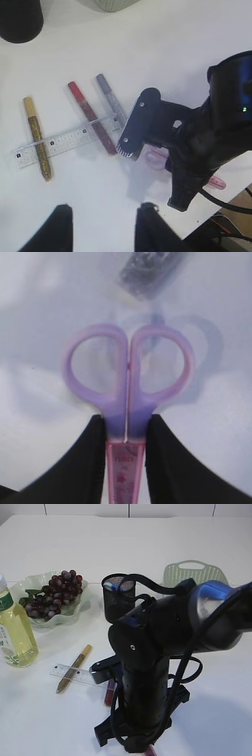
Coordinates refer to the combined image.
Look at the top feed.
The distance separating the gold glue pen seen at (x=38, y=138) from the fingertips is 36 cm.
